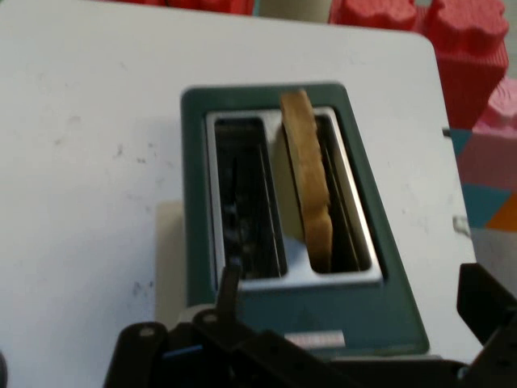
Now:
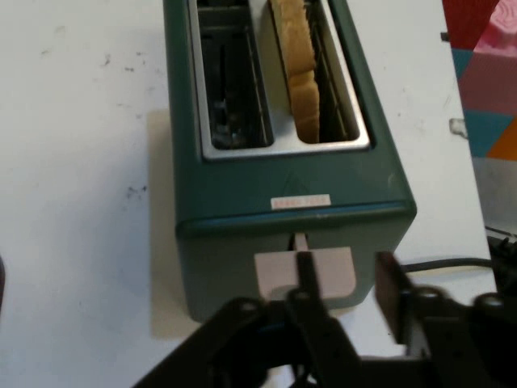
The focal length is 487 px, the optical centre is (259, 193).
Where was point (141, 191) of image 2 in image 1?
[148, 288]
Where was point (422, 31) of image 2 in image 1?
[424, 127]
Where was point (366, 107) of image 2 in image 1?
[377, 237]
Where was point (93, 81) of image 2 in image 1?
[105, 171]
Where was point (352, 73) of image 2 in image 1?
[363, 199]
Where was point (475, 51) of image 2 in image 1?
[473, 131]
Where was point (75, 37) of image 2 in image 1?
[89, 127]
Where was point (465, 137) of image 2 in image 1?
[469, 235]
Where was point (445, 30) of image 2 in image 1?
[447, 124]
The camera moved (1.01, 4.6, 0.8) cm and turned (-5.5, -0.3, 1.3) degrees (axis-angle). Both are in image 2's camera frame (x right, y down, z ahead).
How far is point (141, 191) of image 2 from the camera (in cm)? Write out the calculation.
Match in image 1: (148, 288)
Lens distortion: small
Corrected for the turn = (148, 288) rotated by (5.5, 0.3, -1.3) degrees = (154, 243)
Shift in y = 243 − 191 = 52 px
Pixels from centre = 243 − 193 = 50 px
Depth = (focal length × move down − pixels from centre × move ahead) / shift = (487 × 4.6 − 50 × 0.8) / 52 = (2240.2 − 40) / 52 = 2200.2 / 52 = 42.3 cm
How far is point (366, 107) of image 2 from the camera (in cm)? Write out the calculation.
Match in image 1: (377, 237)
Lens distortion: small
Corrected for the turn = (377, 237) rotated by (5.5, 0.3, -1.3) degrees = (380, 187)
Shift in y = 187 − 107 = 80 px
Pixels from centre = 187 − 193 = -6 px
Depth = (focal length × move down − pixels from centre × move ahead) / shift = (487 × 4.6 − (-6) × 0.8) / 80 = (2240.2 − (-4.8)) / 80 = 2245 / 80 = 28.1 cm
